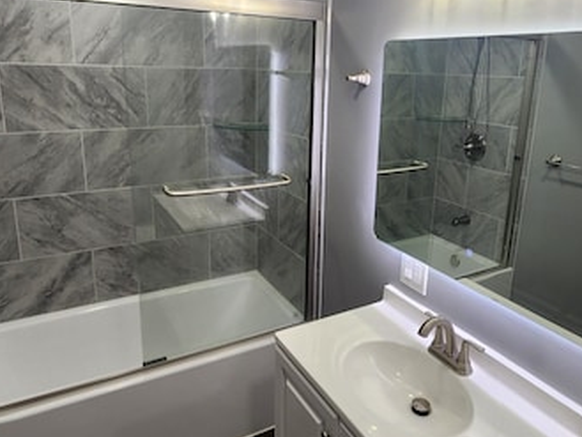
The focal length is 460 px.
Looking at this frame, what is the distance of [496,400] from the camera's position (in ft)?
4.22

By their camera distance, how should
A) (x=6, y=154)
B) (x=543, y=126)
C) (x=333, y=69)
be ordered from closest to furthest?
(x=543, y=126) < (x=333, y=69) < (x=6, y=154)

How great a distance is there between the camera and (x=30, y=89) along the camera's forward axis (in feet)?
7.47

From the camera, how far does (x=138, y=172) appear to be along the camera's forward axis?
2.31 meters

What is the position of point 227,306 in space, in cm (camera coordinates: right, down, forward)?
(-33, 46, 253)

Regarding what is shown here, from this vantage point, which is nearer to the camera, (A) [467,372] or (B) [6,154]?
(A) [467,372]

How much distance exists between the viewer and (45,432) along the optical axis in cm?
182

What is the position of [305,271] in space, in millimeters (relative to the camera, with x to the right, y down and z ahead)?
(84, 257, 2363)

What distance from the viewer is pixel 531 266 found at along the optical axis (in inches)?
50.9

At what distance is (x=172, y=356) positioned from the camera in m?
2.10

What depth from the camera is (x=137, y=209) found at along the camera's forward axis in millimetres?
2323

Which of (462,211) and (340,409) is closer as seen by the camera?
(340,409)

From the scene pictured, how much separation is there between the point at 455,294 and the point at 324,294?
0.89 meters

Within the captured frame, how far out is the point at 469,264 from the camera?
1.48 meters

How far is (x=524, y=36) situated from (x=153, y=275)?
193cm

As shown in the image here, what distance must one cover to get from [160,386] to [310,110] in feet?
4.44

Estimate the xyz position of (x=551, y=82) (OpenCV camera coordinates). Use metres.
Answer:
(0.69, -0.36, 1.14)

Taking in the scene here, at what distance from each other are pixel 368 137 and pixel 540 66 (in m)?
0.74

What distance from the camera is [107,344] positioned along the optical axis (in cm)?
267

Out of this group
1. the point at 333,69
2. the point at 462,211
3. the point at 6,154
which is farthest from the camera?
the point at 6,154

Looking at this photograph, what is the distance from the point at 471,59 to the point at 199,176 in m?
1.44

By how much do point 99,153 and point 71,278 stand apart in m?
0.71
